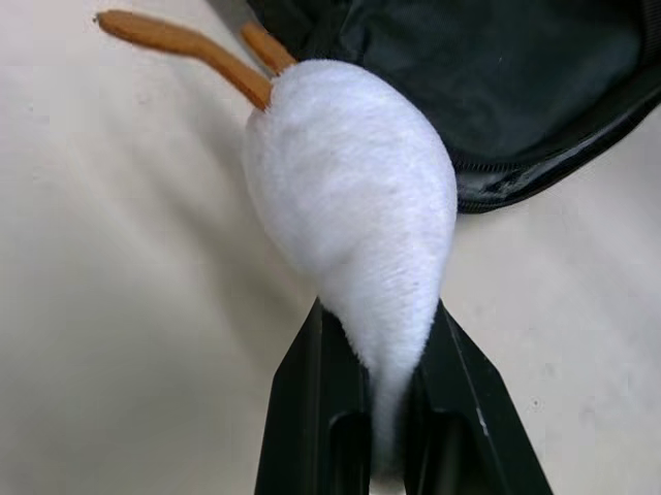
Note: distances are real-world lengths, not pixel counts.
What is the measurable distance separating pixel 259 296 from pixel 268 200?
52mm

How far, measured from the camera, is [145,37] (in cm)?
7.7

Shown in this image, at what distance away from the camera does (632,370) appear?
14.2cm

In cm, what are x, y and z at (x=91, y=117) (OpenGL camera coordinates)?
(-8.1, 4.4, -13.5)

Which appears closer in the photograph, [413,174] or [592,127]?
[413,174]

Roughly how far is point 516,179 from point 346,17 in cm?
8.5

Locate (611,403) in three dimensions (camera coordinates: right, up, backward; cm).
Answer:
(9.6, -5.4, -13.5)

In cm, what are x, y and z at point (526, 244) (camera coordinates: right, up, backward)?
(7.4, 0.1, -15.3)

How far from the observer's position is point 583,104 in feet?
0.513

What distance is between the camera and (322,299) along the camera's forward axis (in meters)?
0.069

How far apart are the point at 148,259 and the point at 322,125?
0.254 feet

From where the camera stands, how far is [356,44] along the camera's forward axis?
0.463 ft

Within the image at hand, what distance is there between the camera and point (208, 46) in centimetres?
7.5

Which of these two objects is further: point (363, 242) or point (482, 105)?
point (482, 105)

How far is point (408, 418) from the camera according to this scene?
61mm

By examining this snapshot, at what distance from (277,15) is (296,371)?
0.460 ft

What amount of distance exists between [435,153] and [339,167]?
18 millimetres

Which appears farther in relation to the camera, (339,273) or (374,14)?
(374,14)

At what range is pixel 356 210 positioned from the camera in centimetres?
6.5

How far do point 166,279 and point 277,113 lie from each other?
2.71 inches

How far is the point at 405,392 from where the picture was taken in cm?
6.0
